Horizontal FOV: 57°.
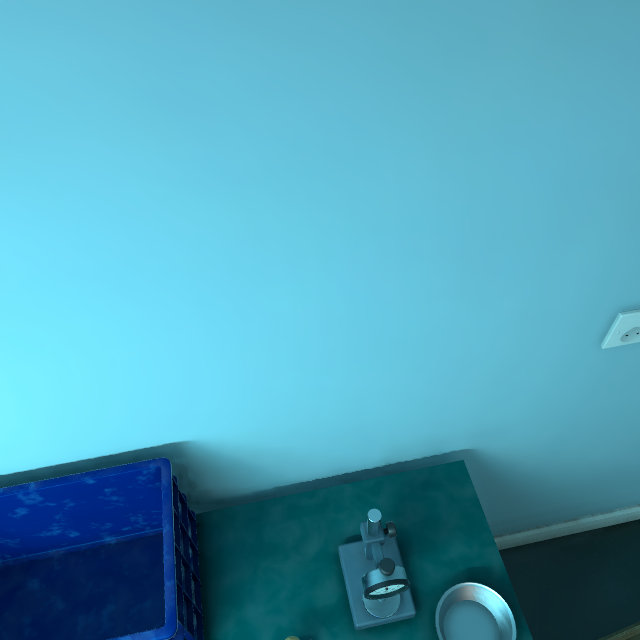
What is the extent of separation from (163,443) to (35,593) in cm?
34.9

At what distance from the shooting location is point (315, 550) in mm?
1015

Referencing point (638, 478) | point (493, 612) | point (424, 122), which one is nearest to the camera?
point (424, 122)

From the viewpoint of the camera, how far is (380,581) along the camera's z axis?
0.83m

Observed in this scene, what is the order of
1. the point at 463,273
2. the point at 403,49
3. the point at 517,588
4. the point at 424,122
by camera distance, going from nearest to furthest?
the point at 403,49 → the point at 424,122 → the point at 463,273 → the point at 517,588

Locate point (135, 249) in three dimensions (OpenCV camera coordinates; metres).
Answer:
(-0.196, -0.075, 0.624)

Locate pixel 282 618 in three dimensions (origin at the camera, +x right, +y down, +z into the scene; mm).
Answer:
(-61, 483, 948)

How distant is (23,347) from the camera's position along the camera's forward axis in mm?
704

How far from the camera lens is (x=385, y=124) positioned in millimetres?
567

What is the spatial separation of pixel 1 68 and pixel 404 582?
778 mm

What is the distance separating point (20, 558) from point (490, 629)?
798mm

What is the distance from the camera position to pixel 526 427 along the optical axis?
1156 mm

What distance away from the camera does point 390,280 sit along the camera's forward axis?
29.23 inches

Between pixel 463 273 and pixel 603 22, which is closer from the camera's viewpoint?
pixel 603 22

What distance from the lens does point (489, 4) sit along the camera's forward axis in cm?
49.8

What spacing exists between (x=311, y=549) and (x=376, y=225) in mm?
620

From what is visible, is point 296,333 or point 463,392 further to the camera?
point 463,392

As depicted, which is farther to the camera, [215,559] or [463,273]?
[215,559]

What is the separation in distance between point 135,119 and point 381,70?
0.728 ft

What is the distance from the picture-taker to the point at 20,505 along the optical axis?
884 mm

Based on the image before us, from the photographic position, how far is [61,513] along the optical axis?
0.93 metres

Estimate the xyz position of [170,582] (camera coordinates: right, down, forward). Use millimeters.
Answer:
(-196, 345, 770)

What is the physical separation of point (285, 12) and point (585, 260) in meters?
0.53
